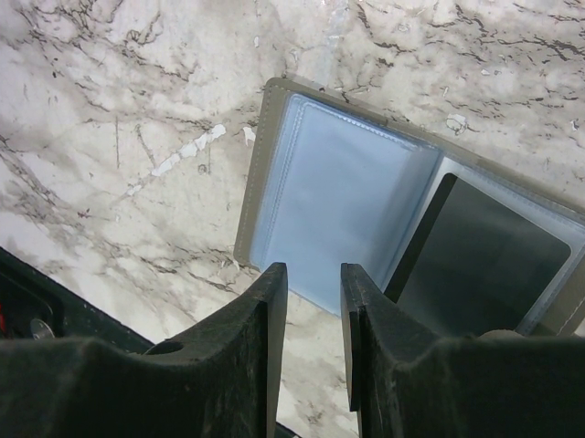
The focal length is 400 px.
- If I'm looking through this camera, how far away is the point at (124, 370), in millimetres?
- 39 millimetres or so.
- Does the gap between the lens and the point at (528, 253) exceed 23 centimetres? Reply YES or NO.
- NO
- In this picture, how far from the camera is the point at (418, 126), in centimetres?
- Close to 16.3 centimetres.
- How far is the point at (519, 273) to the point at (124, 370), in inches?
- Looks like 5.3 inches.
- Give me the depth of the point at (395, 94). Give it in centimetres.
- Around 16.4 centimetres.
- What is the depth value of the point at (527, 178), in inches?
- 5.8 inches, roughly.
